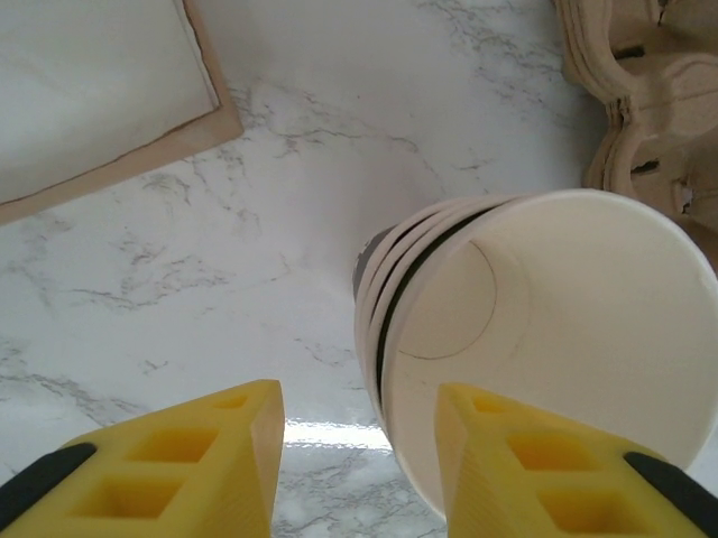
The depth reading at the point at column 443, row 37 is 24.6 cm.
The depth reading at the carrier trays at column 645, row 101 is 21.0 cm.
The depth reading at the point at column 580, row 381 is 15.1 cm.
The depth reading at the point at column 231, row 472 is 6.1 cm.
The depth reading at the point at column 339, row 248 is 25.3 cm.
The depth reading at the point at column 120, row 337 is 24.3 cm.
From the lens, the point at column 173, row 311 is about 24.5 cm away.
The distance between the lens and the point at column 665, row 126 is 21.2 cm.
